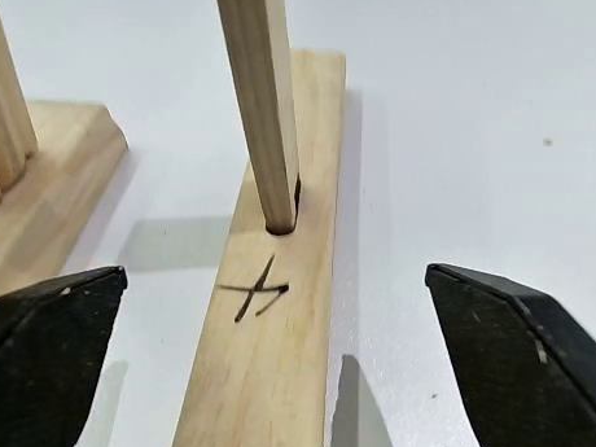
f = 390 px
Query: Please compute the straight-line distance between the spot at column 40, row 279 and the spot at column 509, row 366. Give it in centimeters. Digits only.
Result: 15.1
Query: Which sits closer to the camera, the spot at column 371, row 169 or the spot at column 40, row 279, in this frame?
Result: spot at column 40, row 279
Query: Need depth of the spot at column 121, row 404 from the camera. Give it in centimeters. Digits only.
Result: 11.7
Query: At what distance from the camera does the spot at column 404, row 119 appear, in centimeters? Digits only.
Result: 21.1
